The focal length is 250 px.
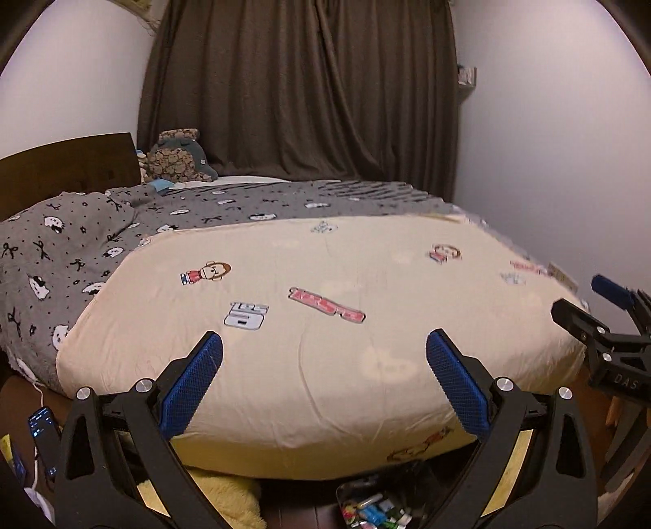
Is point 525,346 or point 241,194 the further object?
point 241,194

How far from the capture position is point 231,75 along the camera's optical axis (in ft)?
4.385

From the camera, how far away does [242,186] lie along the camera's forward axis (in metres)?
1.403

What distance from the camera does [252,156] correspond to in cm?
162.8

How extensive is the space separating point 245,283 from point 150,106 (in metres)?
1.899

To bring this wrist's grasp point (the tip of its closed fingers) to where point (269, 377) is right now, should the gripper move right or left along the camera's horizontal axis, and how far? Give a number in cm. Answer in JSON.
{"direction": "left", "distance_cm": 7.1}

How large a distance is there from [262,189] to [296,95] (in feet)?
2.607

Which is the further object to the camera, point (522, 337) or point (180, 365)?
point (522, 337)

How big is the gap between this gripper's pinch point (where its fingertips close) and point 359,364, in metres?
0.210

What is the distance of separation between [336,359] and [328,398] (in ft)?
0.196

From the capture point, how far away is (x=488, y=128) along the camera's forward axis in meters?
1.412

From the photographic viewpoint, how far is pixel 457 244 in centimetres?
66.9

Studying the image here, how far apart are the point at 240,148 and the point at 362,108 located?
942 mm

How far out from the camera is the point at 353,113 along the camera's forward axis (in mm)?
1578

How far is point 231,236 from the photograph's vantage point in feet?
2.250

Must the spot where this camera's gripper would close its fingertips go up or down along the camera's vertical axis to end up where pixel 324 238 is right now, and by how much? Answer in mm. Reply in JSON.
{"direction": "up", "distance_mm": 97}

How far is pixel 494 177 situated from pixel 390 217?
130.1 cm

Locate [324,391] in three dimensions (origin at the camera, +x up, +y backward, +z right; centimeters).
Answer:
(-15.8, -27.7, -0.2)

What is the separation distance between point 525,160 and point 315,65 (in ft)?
5.057

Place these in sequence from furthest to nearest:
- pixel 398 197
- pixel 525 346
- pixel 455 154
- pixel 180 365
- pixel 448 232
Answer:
pixel 455 154
pixel 398 197
pixel 448 232
pixel 525 346
pixel 180 365

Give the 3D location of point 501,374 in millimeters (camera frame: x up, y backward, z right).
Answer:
(-176, -291, 272)

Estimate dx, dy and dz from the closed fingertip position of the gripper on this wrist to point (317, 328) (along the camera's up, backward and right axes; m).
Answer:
(-0.066, -0.238, -0.012)

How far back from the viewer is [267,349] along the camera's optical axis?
325mm

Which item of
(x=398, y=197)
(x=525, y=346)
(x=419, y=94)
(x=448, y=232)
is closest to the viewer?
(x=525, y=346)

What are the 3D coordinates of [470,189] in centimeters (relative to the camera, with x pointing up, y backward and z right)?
(61.0, -178.8, 120.5)

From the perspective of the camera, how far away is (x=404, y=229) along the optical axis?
752 millimetres

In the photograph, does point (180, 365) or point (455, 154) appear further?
point (455, 154)
